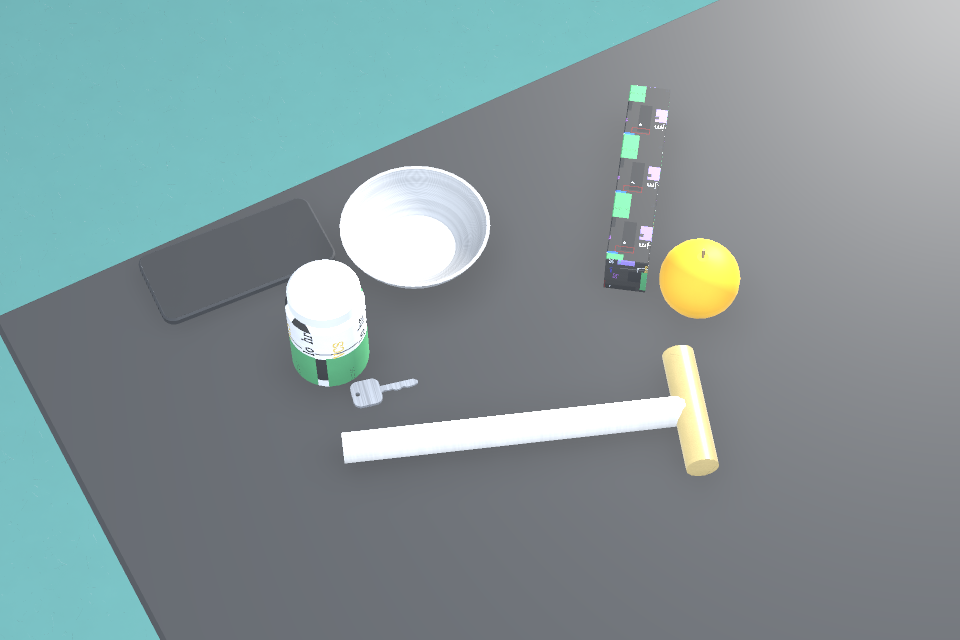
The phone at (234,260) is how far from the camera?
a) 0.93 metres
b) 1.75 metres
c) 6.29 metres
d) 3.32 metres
b
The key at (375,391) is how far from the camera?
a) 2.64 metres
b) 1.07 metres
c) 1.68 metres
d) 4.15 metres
c
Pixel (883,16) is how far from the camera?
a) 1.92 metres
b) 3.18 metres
a
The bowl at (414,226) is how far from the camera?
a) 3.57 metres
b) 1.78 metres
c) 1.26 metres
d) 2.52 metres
b
